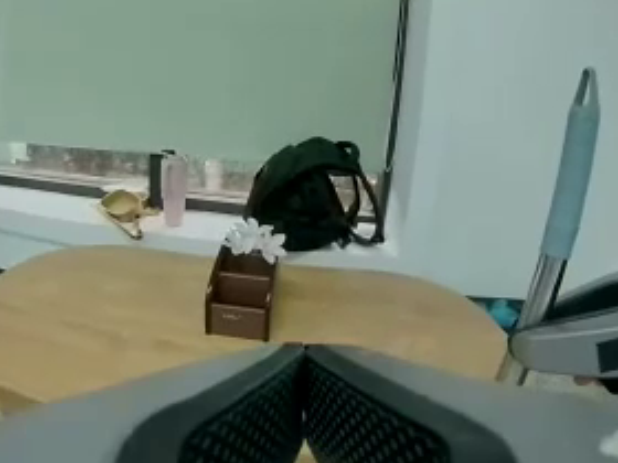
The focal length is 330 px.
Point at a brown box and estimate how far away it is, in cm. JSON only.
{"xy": [239, 283], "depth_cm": 52.3}
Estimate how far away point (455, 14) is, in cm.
91.5
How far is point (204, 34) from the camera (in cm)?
114.1
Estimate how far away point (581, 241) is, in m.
1.041
